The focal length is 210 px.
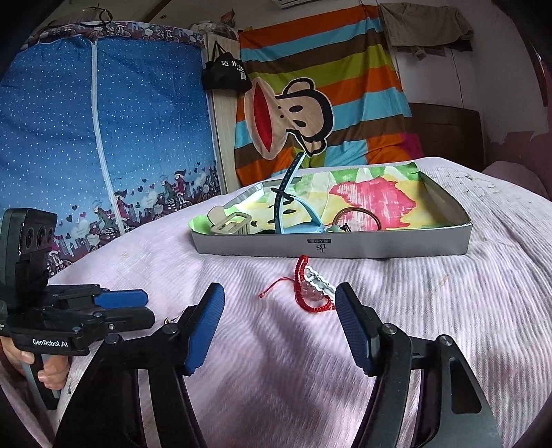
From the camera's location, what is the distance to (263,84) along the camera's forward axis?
135.7 centimetres

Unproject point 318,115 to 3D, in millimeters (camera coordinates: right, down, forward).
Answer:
(307, -858, 1370)

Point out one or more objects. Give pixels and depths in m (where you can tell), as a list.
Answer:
- red cord bracelet (311, 289)
- grey tray (345, 246): 0.199 m
- watch strap (286, 186): 0.216 m

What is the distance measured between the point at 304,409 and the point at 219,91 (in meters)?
1.67

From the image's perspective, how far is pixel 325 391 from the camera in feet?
0.32

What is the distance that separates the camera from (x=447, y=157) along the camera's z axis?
1104mm

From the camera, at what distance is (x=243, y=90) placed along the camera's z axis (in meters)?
1.33

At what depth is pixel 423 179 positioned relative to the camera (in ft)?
1.02

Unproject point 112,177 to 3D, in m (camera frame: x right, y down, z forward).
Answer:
(-0.729, -0.243, 0.705)

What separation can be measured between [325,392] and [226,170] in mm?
1531

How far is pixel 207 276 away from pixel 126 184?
2.792 ft

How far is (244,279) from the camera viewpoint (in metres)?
0.22

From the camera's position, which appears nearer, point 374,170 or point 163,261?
point 163,261

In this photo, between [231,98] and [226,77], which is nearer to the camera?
[226,77]

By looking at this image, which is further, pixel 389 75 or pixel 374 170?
pixel 389 75

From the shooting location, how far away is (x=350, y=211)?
309 millimetres

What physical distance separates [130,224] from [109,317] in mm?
883

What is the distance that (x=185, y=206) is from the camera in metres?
1.09
